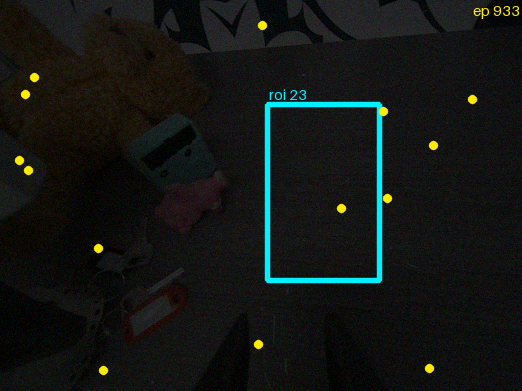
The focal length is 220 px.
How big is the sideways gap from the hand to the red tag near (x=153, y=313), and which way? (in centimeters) 10.1 centimeters left.
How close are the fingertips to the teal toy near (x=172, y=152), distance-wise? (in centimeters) Approximately 18.1 centimeters.
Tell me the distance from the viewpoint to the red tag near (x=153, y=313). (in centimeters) Approximately 16.8 centimeters.
